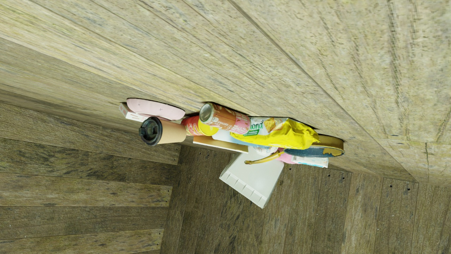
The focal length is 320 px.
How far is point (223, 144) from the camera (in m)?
1.221
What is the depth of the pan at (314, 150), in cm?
112.0
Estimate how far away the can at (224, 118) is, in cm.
86.5
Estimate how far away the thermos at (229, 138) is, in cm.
113.7
